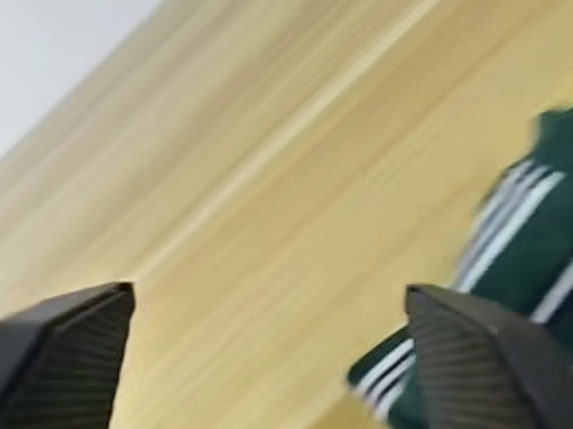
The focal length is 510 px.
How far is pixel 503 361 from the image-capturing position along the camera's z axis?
0.067m

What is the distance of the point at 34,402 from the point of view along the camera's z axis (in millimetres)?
64

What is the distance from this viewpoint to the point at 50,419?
0.067 metres

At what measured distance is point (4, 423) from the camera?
5.7 centimetres

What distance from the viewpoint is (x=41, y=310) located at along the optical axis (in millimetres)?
75

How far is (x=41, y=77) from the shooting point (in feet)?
1.754

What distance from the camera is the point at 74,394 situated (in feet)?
0.240
